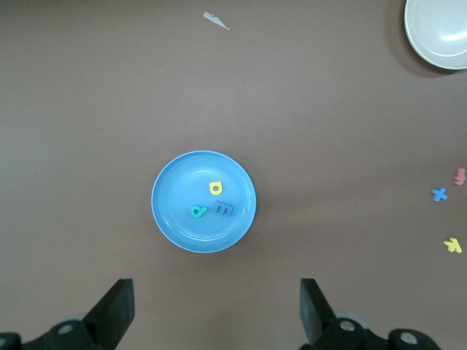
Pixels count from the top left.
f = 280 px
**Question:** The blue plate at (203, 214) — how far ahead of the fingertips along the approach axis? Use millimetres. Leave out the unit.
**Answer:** 388

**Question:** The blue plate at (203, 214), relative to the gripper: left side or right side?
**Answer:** left

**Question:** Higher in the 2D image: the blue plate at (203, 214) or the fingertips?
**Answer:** the blue plate at (203, 214)

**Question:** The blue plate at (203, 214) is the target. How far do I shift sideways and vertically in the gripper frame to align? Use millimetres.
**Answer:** left 54 / down 43

